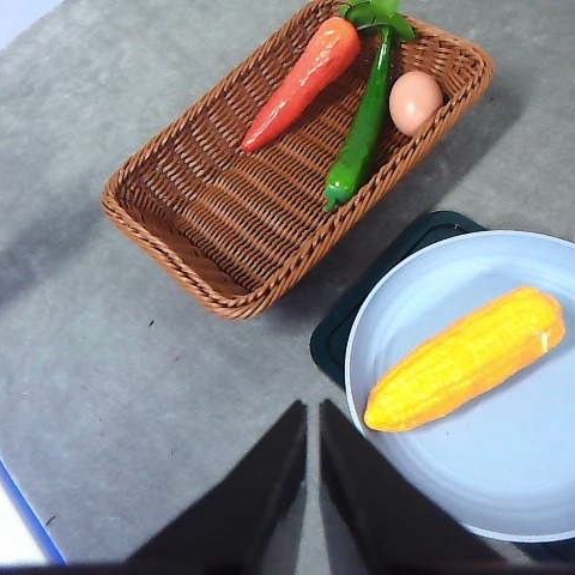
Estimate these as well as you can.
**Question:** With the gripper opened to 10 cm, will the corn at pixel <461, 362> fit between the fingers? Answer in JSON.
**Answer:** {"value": true}

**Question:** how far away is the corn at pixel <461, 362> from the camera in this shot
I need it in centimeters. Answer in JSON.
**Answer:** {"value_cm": 32.0}

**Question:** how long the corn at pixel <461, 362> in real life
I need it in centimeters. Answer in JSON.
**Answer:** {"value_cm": 13.7}

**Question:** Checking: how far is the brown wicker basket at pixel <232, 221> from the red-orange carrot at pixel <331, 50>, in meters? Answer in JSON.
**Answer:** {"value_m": 0.167}

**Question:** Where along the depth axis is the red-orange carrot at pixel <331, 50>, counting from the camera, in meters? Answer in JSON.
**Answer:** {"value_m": 0.460}

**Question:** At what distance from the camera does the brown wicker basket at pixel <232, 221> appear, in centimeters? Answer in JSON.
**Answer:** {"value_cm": 46.0}

